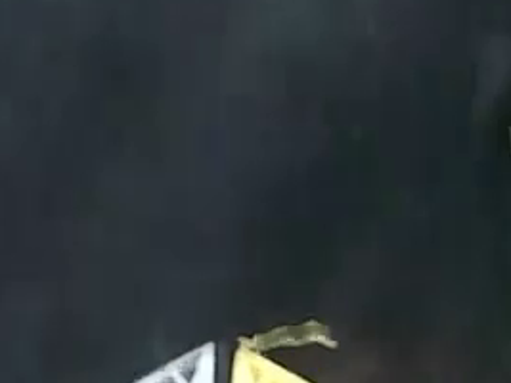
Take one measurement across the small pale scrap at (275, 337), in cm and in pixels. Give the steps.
Physical span ~ 1.8 cm
Edges: (240, 339), (331, 334)
Span in pixels = sqrt((331 - 240)**2 + (339 - 334)**2) = 91 px
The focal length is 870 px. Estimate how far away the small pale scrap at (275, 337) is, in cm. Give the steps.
Distance = focal length * physical span / span in pixels = 870 * 1.8 / 91 = 17.2 cm
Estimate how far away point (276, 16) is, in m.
0.203
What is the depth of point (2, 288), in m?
0.188
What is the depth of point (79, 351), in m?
0.179
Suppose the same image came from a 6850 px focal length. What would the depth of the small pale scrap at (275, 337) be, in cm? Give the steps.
Distance = focal length * physical span / span in pixels = 6850 * 1.8 / 91 = 135.5 cm
